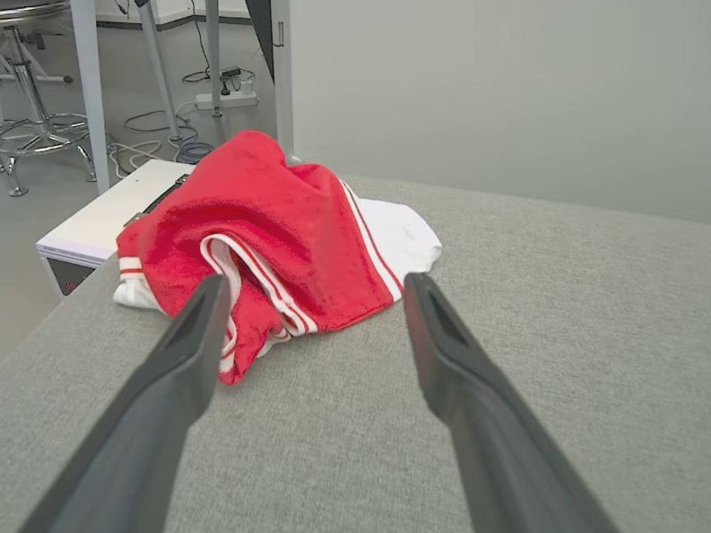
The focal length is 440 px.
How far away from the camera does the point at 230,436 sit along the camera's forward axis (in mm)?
225

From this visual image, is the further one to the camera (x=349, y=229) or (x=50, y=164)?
(x=50, y=164)

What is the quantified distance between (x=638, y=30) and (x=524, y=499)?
632 millimetres

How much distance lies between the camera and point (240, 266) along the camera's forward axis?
255 millimetres

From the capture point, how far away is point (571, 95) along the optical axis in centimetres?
58.6

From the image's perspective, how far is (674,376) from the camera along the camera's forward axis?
0.269 metres

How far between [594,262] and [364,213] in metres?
0.180

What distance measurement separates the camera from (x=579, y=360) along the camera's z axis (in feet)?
0.899

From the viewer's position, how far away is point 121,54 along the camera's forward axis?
2.206 m

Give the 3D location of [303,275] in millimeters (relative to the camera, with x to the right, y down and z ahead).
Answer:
(-31, 5, 258)

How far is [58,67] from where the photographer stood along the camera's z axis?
1847 millimetres

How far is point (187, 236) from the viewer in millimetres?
255

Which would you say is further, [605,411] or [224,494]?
[605,411]

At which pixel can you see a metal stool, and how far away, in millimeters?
[21,64], 994 millimeters

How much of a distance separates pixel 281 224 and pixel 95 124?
0.940 meters

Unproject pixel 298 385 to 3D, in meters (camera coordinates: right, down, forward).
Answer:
(-0.033, 0.068, 0.250)

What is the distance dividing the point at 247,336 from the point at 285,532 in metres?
0.097

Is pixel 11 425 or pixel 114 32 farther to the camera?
pixel 114 32
